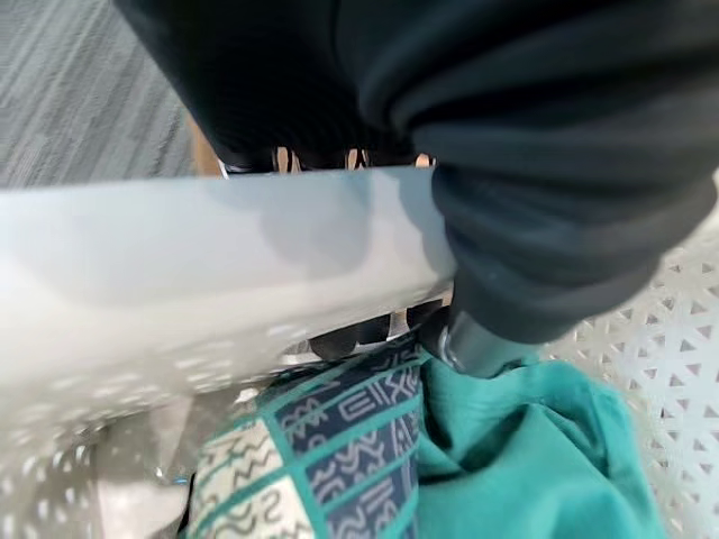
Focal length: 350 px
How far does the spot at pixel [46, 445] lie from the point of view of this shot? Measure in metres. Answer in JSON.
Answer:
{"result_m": 0.082}
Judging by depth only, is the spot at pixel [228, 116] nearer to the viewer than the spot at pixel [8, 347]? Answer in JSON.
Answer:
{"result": false}
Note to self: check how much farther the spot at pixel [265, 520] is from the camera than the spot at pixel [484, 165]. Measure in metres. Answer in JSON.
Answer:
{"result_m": 0.028}
